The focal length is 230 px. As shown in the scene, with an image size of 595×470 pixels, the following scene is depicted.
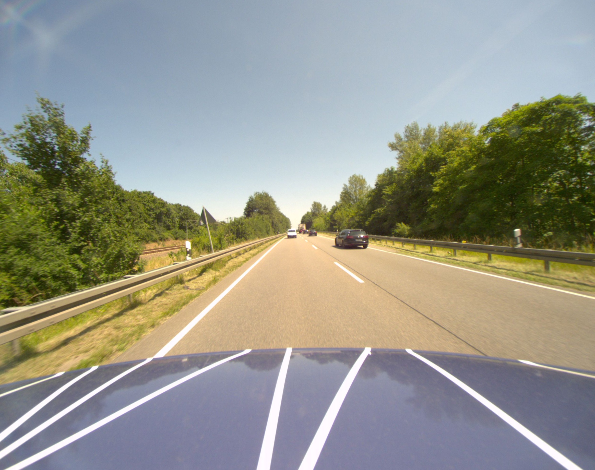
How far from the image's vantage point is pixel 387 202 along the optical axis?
1396 inches

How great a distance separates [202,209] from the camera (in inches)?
385

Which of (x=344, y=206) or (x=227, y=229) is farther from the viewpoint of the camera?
(x=344, y=206)

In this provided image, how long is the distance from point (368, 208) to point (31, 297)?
41.0m

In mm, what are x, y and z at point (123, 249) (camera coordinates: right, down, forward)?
(-5488, 466, 7135)

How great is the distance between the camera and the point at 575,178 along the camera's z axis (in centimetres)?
1264

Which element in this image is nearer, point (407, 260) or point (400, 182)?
point (407, 260)

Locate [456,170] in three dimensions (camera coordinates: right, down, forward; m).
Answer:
(13.91, -5.67, 20.82)

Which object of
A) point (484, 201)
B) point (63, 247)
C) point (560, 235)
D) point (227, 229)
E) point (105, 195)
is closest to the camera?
point (63, 247)

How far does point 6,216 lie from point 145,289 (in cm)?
462

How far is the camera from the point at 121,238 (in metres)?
7.83

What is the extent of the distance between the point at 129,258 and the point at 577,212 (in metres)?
19.4

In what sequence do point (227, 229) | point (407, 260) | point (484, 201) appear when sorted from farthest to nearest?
point (227, 229), point (484, 201), point (407, 260)

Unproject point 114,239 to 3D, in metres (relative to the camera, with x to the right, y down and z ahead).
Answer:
(-6.21, 0.15, 7.67)

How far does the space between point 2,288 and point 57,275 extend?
87 centimetres

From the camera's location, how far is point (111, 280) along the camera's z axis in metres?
7.05

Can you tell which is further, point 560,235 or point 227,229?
point 227,229

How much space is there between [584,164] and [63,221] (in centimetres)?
2362

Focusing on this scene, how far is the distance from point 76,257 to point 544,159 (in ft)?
67.0

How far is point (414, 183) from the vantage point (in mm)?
28553

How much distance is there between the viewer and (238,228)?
109 feet

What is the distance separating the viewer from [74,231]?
21.9 feet

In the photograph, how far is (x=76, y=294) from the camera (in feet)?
20.3
